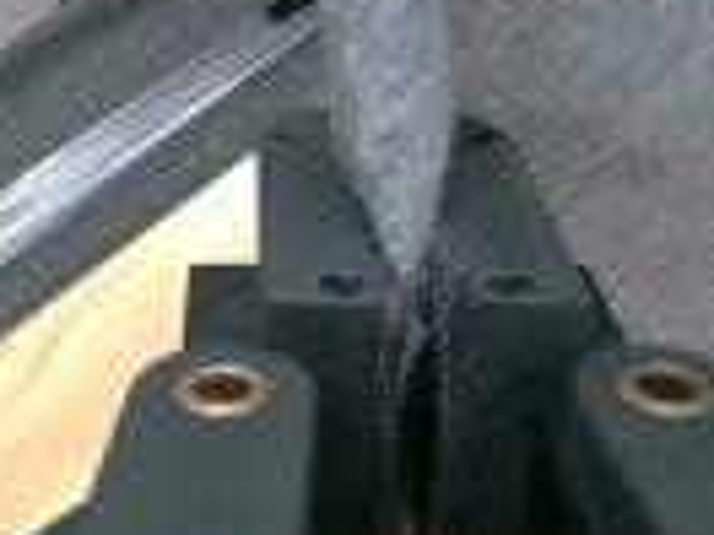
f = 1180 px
measured depth of the spot at (x=283, y=67) (centimeters): 141.5
shallower of the spot at (x=143, y=478) and the spot at (x=45, y=510): spot at (x=143, y=478)
range to the spot at (x=662, y=240) (centimeters): 14.1
